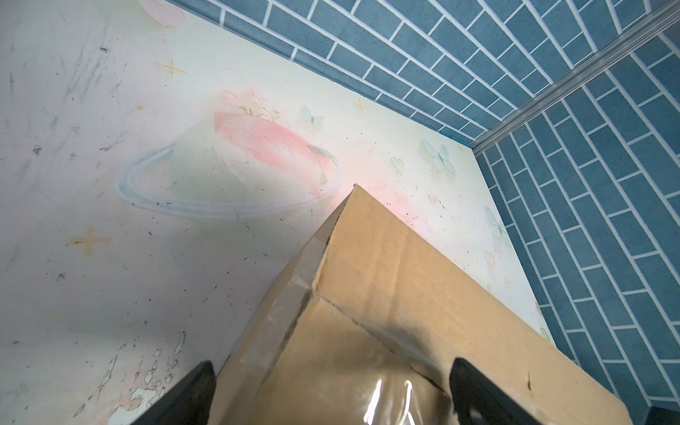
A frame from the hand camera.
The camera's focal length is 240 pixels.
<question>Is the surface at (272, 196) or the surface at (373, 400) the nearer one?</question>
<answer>surface at (373, 400)</answer>
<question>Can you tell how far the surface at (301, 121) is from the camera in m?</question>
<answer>0.385</answer>
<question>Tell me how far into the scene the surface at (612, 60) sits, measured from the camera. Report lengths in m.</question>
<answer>0.554</answer>
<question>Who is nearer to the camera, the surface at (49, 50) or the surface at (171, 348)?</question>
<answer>surface at (171, 348)</answer>
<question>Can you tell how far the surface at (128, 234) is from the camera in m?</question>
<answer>0.212</answer>
